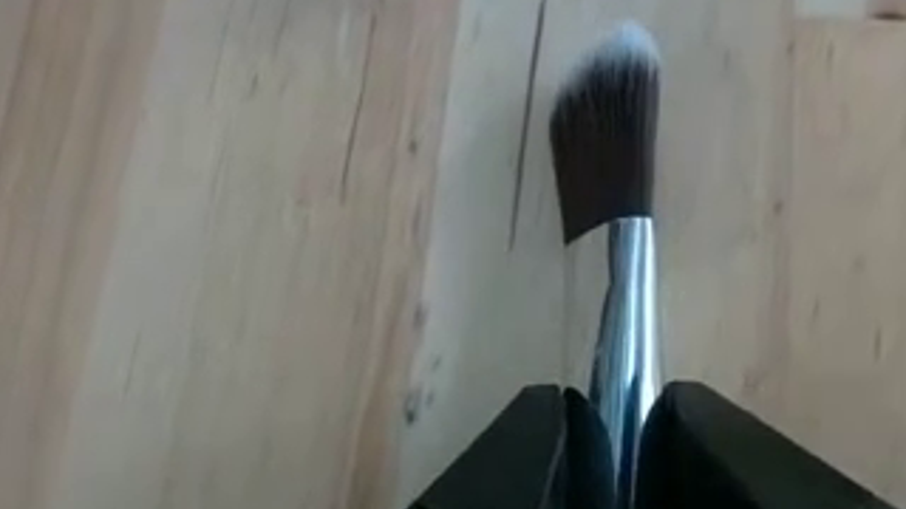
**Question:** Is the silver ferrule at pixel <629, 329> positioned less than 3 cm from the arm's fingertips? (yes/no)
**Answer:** Yes.

